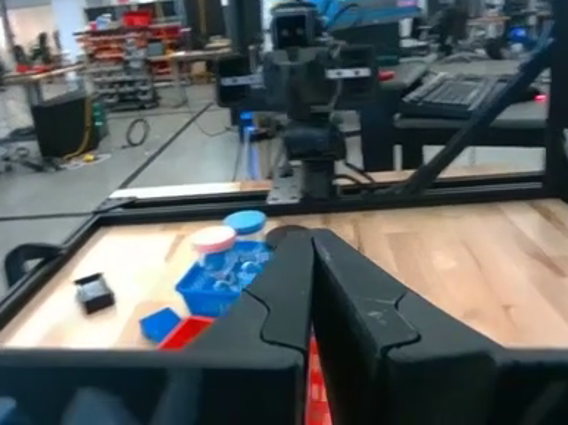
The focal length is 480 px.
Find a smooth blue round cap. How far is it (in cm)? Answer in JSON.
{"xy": [249, 219], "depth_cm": 50.0}
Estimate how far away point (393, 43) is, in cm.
127.7
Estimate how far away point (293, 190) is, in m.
0.782
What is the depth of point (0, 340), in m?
0.504
